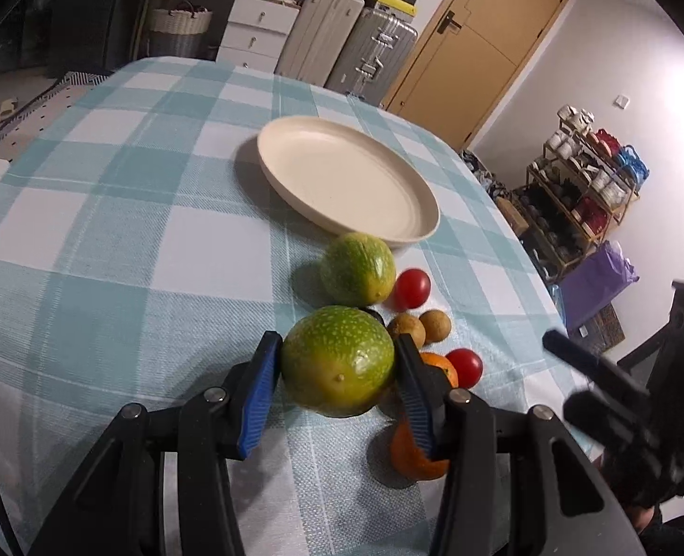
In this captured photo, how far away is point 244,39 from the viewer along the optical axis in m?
1.057

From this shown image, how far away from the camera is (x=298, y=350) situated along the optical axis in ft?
0.342

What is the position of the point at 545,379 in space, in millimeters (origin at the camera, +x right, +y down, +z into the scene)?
(225, 116, 251)

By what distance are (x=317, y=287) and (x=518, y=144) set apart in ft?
7.877

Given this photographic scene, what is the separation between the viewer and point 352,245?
0.173 meters

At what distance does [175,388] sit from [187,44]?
170.1 centimetres

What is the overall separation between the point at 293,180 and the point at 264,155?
0.036 m

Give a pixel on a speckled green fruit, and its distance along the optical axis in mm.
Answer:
(338, 363), 98 mm

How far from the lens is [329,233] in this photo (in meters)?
0.236

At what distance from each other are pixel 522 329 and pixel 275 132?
1.126 ft

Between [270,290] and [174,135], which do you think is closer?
[270,290]

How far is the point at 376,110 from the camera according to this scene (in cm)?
52.8

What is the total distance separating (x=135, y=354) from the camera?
0.387 feet

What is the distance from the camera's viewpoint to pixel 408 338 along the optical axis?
0.118m

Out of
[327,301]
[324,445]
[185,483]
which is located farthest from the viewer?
[327,301]

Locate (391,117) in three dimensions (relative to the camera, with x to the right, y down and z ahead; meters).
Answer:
(0.104, -0.336, 0.537)

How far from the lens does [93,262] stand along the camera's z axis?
0.426ft

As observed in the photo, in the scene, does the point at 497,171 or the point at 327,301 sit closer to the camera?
the point at 327,301
